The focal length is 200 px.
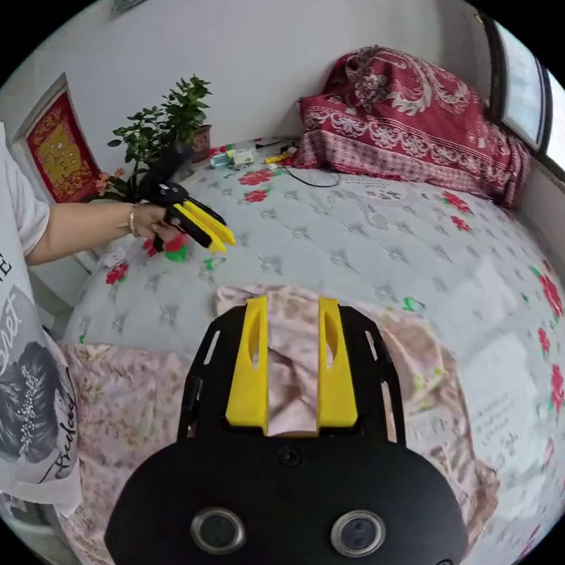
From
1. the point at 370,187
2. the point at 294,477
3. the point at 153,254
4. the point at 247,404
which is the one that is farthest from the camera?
the point at 370,187

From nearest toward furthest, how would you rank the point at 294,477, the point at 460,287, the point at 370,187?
the point at 294,477, the point at 460,287, the point at 370,187

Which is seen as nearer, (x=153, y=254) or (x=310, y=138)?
(x=153, y=254)

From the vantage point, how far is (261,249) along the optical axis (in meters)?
0.414

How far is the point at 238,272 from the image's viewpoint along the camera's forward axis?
15.01 inches

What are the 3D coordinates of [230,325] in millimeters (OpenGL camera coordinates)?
(-26, -21, -93)

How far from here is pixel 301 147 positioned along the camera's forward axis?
0.656 m

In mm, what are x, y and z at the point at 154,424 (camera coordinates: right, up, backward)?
(-196, -209, -209)

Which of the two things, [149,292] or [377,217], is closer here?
[149,292]

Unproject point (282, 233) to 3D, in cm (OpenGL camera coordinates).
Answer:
(0.1, 11.1, -44.2)

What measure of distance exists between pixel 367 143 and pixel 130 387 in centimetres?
92.4

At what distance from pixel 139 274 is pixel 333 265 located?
454mm

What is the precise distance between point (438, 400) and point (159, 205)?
520mm

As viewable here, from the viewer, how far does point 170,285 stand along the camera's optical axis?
0.379 metres

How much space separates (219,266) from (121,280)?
0.937 ft

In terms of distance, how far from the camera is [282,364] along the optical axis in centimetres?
26.4

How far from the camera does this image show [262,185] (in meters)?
0.613

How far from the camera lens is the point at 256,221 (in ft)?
1.580

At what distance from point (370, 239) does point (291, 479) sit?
1.490ft

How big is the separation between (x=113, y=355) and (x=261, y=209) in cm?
48.7

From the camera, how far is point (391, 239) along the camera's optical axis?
1.358 feet

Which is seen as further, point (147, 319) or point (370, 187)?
point (370, 187)

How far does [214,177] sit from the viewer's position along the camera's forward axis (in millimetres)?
717
